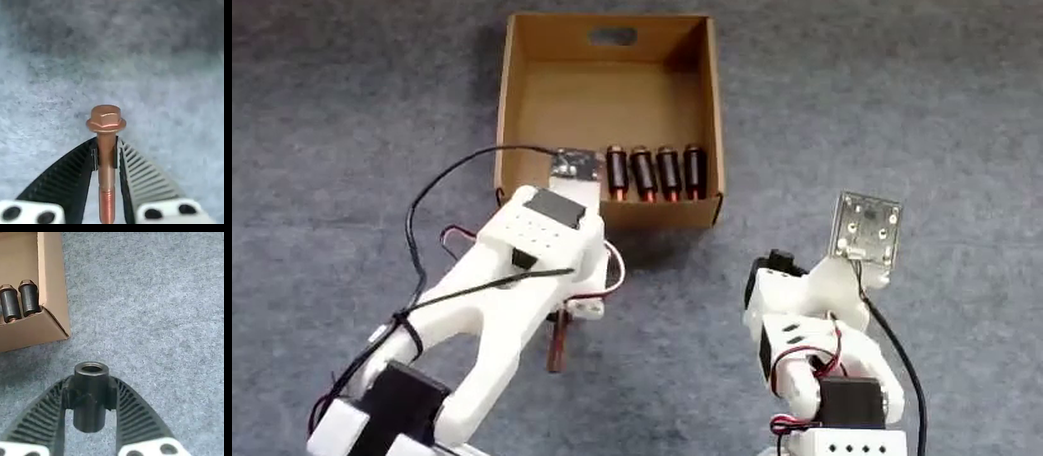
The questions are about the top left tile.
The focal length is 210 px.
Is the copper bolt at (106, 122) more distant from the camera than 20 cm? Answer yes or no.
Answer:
no
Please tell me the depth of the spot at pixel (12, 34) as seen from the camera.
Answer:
Maybe 10.8 cm.
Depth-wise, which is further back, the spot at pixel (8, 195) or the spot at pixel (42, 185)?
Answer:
The spot at pixel (8, 195).
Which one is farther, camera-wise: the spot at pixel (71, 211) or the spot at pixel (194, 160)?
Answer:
The spot at pixel (194, 160), it's more distant.
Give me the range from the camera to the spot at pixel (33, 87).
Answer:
I'd say 12.1 cm.
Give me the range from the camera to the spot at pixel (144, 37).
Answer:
10.6 cm.
